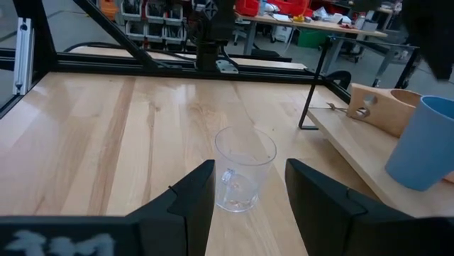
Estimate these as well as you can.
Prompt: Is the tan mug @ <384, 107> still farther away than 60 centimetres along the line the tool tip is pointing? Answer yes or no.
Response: No

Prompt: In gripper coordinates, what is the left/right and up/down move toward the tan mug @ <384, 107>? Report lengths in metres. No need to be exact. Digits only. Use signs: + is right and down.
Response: (+0.27, +0.05)

